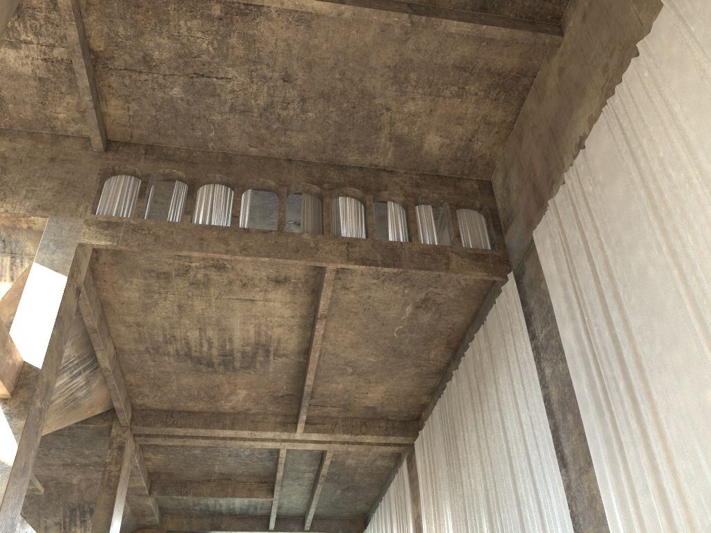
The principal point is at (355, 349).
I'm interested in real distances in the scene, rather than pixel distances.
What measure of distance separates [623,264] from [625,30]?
3.38 meters

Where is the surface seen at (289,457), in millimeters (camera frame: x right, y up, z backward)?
(-2150, -3542, -19997)

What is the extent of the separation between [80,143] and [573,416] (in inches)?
410

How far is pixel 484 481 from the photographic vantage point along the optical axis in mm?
12160

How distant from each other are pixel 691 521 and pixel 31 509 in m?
19.7

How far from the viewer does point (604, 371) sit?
8162mm

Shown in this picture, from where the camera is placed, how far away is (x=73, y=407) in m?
15.1

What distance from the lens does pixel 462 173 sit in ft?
43.1

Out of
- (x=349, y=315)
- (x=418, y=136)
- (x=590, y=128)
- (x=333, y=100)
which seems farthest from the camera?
(x=349, y=315)

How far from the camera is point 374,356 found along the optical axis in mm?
15054

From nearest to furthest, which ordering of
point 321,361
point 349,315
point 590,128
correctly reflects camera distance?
point 590,128 < point 349,315 < point 321,361

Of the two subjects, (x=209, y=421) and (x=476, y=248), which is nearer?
(x=476, y=248)

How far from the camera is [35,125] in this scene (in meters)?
11.8

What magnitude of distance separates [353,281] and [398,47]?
14.5ft

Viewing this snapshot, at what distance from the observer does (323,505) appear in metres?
24.1

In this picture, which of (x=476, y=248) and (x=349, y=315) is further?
(x=349, y=315)

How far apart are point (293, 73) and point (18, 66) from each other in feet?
15.9

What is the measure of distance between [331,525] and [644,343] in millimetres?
19854

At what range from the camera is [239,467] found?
2058 centimetres

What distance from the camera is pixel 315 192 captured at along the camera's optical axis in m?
12.5

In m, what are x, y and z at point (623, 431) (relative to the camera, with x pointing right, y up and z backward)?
(3.37, -1.03, -7.66)

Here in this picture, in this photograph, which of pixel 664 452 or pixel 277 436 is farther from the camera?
pixel 277 436

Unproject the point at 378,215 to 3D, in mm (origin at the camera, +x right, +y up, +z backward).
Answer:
(626, 3706, -16932)
